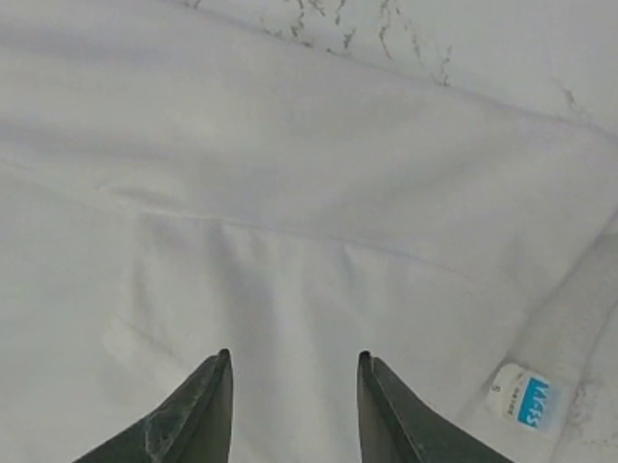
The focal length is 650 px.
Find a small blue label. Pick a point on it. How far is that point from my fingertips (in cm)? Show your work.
Where the fingertips would meet: pixel (292, 373), depth ≈ 14.9 cm
Small blue label: pixel (541, 397), depth ≈ 28.7 cm
Forward = object depth − fingertip depth = 28.7 − 14.9 = 13.8 cm
Right of the fingertips ≈ 10.9 cm
Down from the fingertips ≈ 3.0 cm
Straight-line distance = √(forward² + right² + down²) = √(13.8² + 10.9² + 3.0²) = 17.8 cm
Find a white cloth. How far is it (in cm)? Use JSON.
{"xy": [60, 186], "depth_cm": 30.1}
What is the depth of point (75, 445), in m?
0.296
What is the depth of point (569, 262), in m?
0.291
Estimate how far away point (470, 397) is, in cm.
29.0
